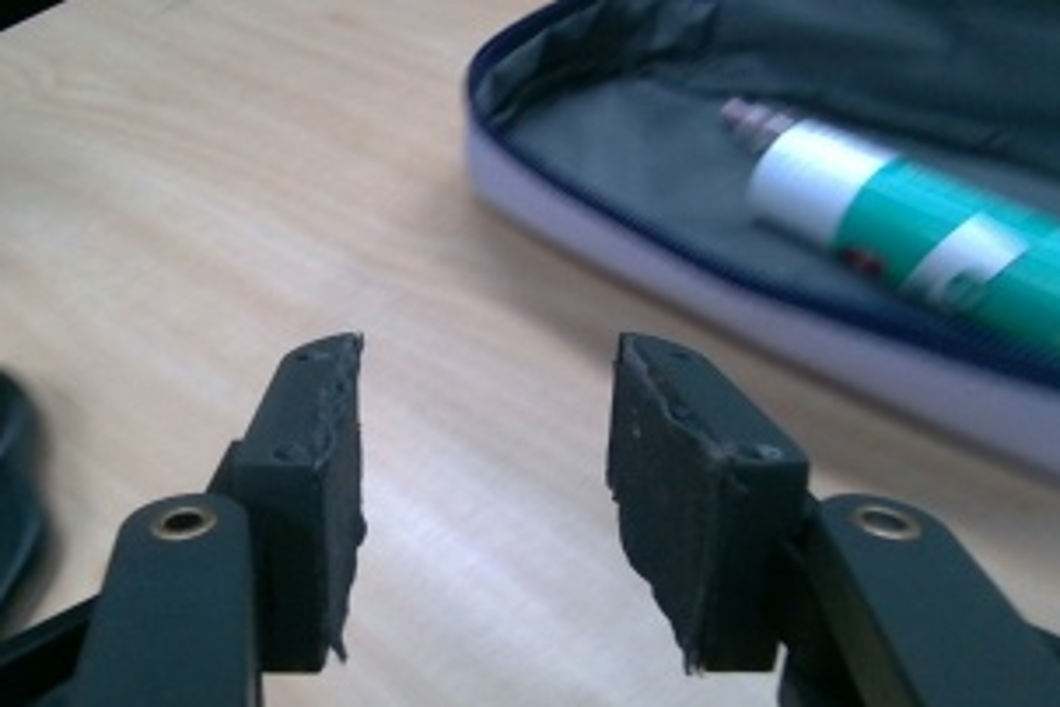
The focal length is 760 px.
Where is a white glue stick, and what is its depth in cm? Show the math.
Pixel: (963, 250)
Edges: (923, 301), (969, 188)
Apparent size = √((969 − 923)² + (301 − 188)²) = 122 px
Real size ≈ 2.7 cm
Depth = focal length × real size ÷ apparent size = 760 × 2.7 ÷ 122 = 16.8 cm
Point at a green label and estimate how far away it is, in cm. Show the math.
Pixel: (1012, 271)
Edges: (975, 320), (1022, 206)
Apparent size = √((1022 − 975)² + (320 − 206)²) = 123 px
Real size ≈ 2.6 cm
Depth = focal length × real size ÷ apparent size = 760 × 2.6 ÷ 123 = 16.1 cm
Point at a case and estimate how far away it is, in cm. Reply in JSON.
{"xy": [984, 61], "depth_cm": 20.2}
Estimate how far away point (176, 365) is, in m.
0.211
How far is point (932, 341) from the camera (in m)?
0.139
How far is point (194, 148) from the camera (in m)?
0.288
